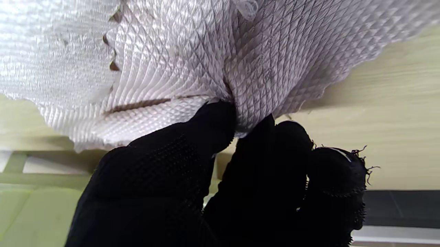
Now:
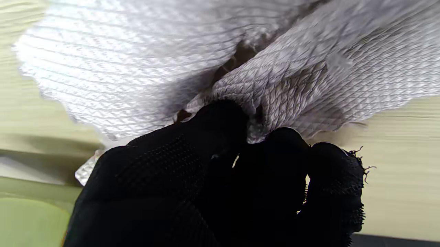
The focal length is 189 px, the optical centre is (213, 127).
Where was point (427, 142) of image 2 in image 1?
[384, 101]
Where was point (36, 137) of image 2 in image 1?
[53, 136]
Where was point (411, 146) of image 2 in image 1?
[371, 106]
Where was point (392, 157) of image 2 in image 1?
[359, 118]
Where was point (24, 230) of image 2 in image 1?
[60, 212]
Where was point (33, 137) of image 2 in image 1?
[51, 137]
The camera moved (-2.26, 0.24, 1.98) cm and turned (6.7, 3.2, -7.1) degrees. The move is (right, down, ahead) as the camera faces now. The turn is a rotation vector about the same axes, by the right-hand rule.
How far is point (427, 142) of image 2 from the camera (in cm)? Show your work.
Match in image 1: (384, 101)
Lens distortion: too large to triangulate
Estimated depth ≈ 11.3 cm
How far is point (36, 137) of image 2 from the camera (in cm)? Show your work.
Match in image 1: (53, 136)
Lens distortion: small
Without the rotation = (53, 136) rotated by (-6.7, -3.2, 7.1) degrees = (32, 138)
Disparity in x = 32 - 36 = -4 px, too small to triangulate
Estimated depth ≈ 19.0 cm
